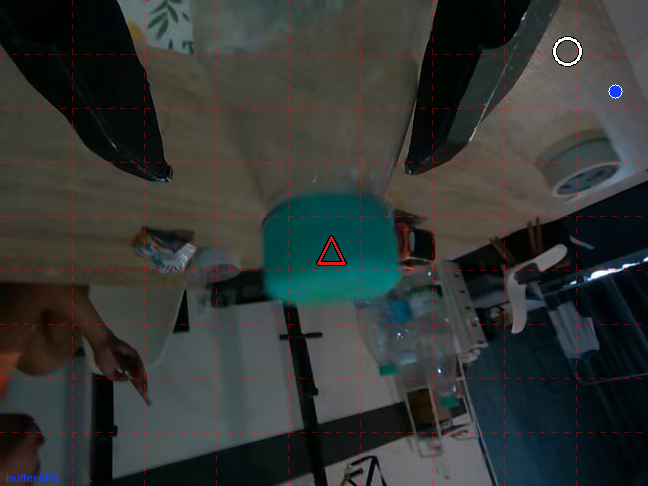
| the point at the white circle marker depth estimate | 320 mm |
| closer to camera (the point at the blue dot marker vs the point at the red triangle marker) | The point at the red triangle marker |
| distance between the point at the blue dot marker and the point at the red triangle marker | 448 mm |
